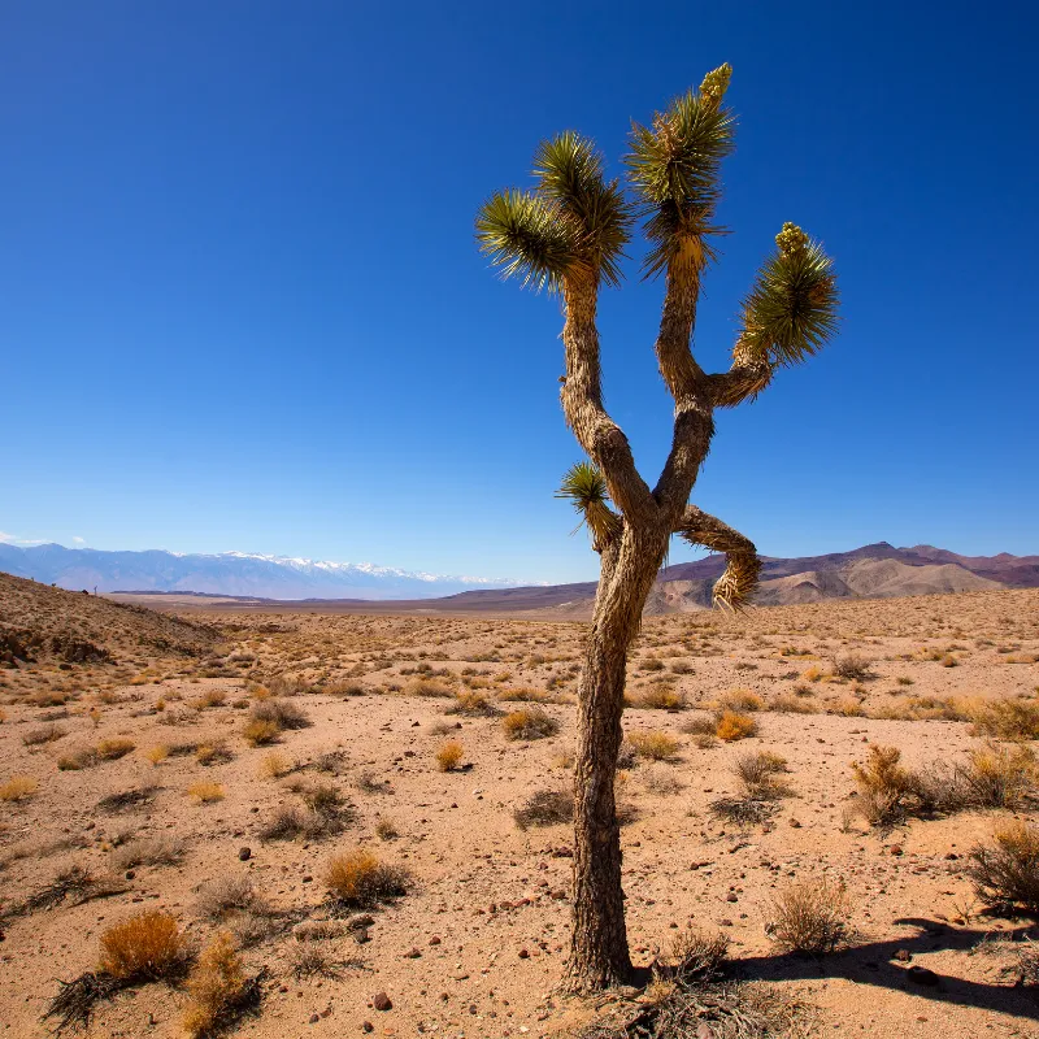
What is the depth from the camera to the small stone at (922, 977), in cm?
441.0
